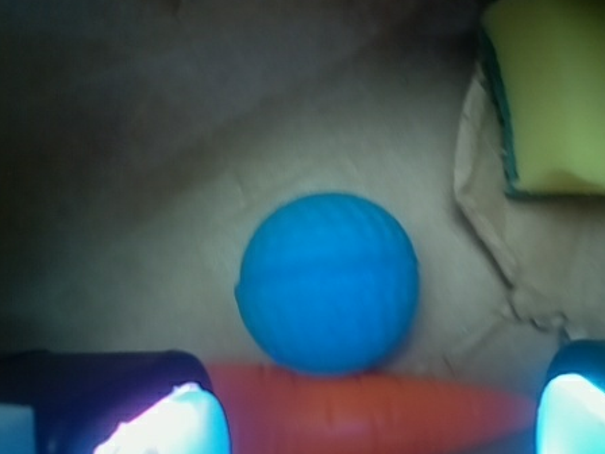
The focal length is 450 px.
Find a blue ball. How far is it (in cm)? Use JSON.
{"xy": [326, 292], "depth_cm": 8.6}
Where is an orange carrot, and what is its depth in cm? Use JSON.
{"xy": [305, 431], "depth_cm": 9.6}
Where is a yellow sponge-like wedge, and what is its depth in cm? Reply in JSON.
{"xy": [596, 123], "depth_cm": 9.5}
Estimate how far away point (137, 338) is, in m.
0.111
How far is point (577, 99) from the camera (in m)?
0.094
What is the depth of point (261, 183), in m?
0.121
